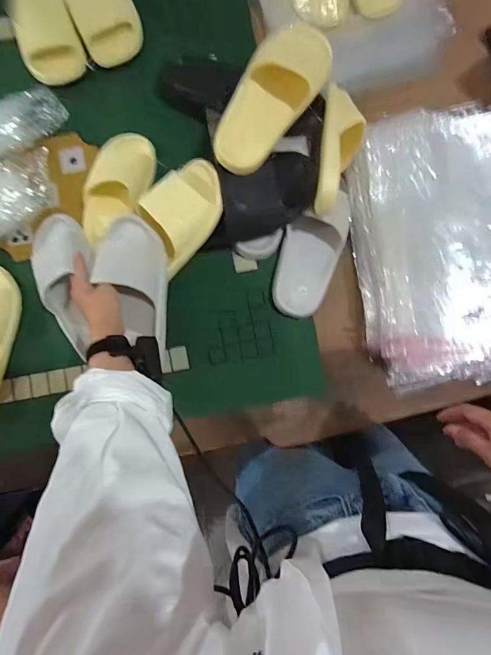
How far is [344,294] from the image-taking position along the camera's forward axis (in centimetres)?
61.6

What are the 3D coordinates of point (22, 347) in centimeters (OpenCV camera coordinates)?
(-38.3, 3.4, 59.7)

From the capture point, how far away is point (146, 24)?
1.999 ft

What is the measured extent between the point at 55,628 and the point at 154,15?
0.826 meters

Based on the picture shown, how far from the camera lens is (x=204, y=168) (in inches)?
21.05

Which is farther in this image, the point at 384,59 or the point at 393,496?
the point at 384,59

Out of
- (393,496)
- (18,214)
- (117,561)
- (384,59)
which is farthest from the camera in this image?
(384,59)

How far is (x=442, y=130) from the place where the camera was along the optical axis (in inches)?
22.25

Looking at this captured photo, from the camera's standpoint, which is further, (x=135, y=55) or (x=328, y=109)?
(x=135, y=55)

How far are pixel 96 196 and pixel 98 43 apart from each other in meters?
0.275

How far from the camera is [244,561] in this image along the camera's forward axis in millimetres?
335

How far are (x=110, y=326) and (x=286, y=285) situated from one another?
11.44 inches

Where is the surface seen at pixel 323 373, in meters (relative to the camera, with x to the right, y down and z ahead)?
(0.136, 0.080, 0.604)

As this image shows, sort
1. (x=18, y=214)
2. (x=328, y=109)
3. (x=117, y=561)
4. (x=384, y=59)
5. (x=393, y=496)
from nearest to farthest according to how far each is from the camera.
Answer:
(x=117, y=561) < (x=393, y=496) < (x=328, y=109) < (x=18, y=214) < (x=384, y=59)

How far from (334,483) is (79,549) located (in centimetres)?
29.2

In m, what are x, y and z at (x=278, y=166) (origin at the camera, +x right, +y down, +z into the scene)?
(0.052, -0.252, 0.544)

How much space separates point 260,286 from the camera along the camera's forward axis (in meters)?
0.604

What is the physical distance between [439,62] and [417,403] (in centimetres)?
62.1

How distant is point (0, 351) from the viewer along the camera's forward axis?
57.9cm

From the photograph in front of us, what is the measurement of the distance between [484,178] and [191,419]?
2.028 feet

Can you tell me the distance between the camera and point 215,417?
57.8cm

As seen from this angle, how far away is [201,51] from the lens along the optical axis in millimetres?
606

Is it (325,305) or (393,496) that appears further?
(325,305)
